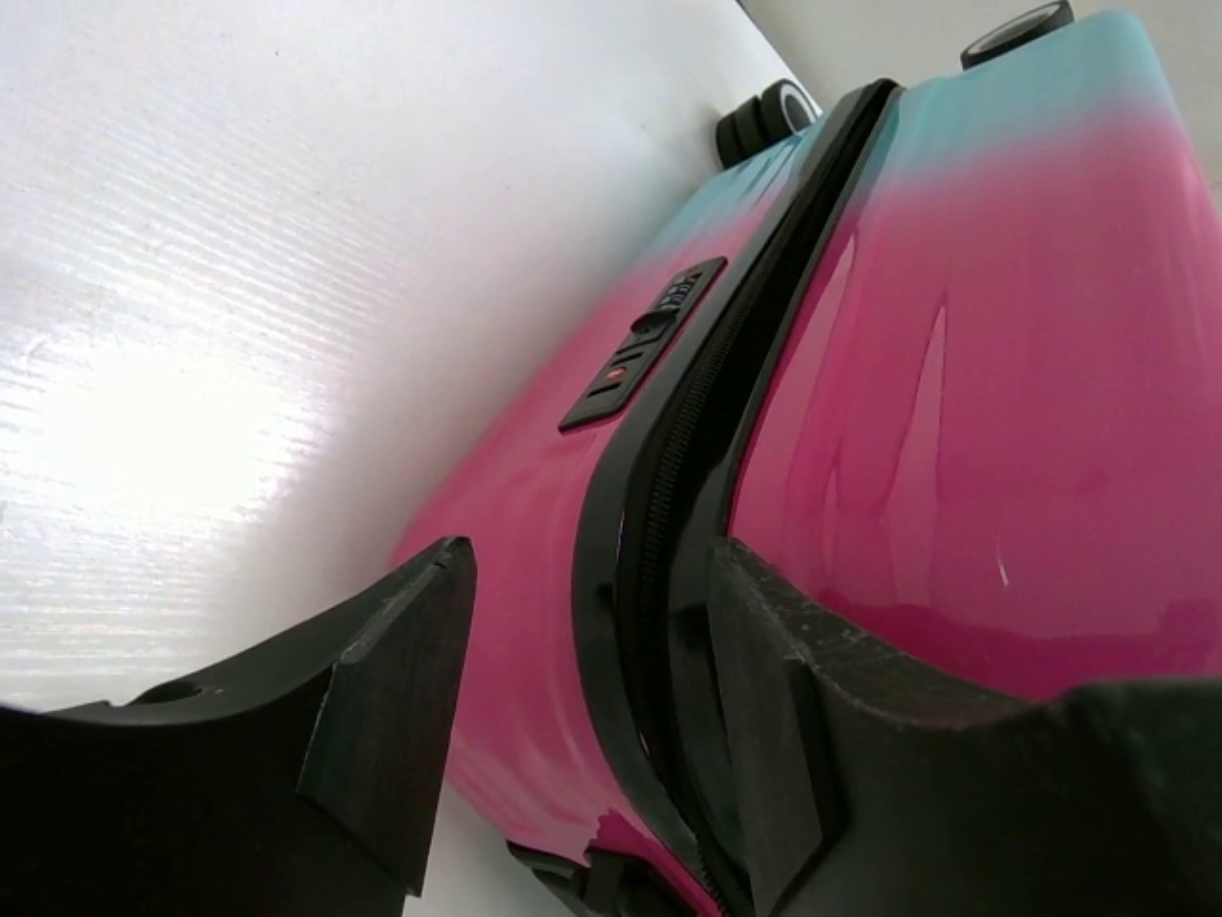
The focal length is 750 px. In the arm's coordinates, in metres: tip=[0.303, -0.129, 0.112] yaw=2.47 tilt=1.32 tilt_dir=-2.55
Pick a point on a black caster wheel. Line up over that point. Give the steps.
Black caster wheel: pixel (778, 113)
Spot straight below the gripper: (315, 593)
Gap right in the image: about 0.214 m
Gap up in the image: about 0.282 m
Image right, in the arm's axes = (cos(yaw), sin(yaw)) = (cos(2.47), sin(2.47)) = (-0.783, 0.622)
Image up, in the arm's axes = (-sin(yaw), cos(yaw)) = (-0.622, -0.783)
Move = gap right * image right + gap up * image up = 0.214 * (-0.783, 0.622) + 0.282 * (-0.622, -0.783) = (-0.343, -0.088) m
Goal = tip + move = (0.303, -0.129) + (-0.343, -0.088) = (-0.040, -0.217) m
Distance to move = sqrt((-0.343)^2 + (-0.088)^2) = 0.354 m
Lined up already (within 0.02 m)? 0.354 >= 0.02, so no
